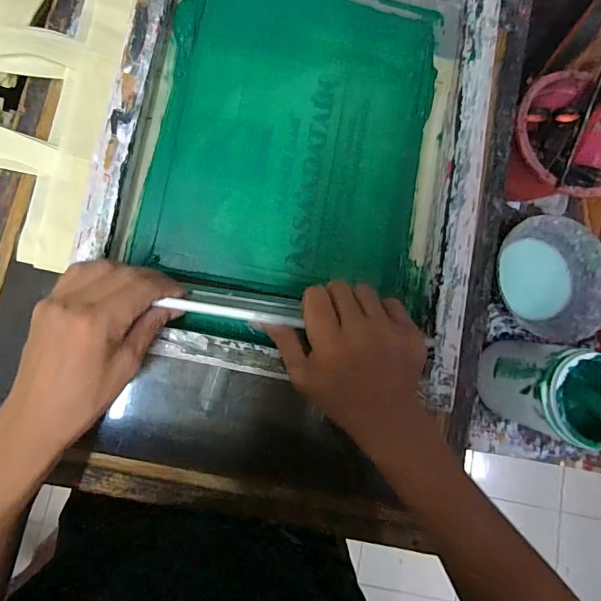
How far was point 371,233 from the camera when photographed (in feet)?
1.439

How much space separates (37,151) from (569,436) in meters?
0.592

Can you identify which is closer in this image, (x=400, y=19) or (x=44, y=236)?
(x=44, y=236)

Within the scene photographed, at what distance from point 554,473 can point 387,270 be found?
4.550 feet

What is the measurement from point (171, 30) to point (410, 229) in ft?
1.034

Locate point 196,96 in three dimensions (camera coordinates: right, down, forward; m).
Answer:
(-0.105, -0.205, 0.397)

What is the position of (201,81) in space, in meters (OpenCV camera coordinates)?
(-0.099, -0.221, 0.398)

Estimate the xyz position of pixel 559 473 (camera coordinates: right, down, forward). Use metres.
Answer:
(0.781, 0.510, 1.522)

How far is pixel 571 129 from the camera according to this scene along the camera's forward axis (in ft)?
1.719

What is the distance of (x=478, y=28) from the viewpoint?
1.383ft

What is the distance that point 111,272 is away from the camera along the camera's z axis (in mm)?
287

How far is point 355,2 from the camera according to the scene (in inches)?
16.88

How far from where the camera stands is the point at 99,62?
0.369 m

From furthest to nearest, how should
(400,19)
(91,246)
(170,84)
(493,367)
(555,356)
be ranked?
1. (493,367)
2. (555,356)
3. (400,19)
4. (170,84)
5. (91,246)

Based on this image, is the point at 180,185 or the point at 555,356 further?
the point at 555,356

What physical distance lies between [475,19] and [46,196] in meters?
0.458

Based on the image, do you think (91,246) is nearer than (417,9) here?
Yes

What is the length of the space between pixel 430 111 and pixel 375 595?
1.313 m

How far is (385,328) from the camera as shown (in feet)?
1.059

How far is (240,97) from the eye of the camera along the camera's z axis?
1.325 feet

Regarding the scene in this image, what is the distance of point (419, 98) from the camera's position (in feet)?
1.453

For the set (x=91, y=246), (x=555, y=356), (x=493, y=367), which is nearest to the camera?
(x=91, y=246)

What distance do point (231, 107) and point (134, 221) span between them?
14.9 centimetres
